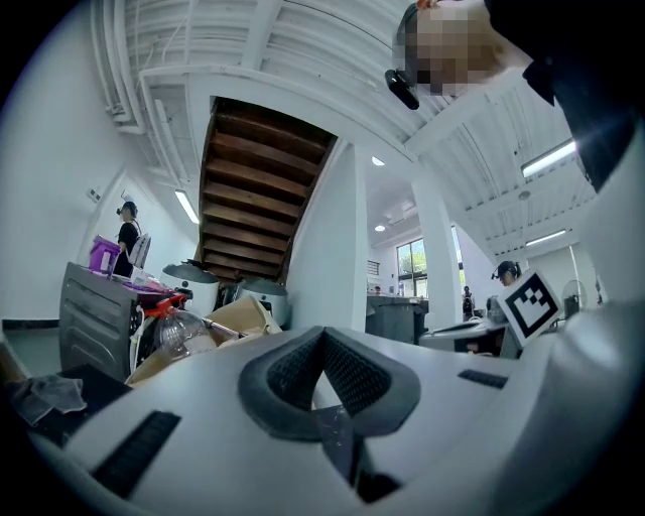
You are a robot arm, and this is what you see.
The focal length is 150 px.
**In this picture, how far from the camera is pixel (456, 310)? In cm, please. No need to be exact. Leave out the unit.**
90

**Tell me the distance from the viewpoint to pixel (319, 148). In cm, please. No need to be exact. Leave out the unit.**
134

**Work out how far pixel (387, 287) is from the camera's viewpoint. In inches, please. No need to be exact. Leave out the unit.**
222

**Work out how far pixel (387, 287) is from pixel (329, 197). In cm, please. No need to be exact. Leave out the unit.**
516

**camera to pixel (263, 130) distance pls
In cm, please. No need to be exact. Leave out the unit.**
114

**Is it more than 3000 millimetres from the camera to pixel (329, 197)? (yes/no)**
no

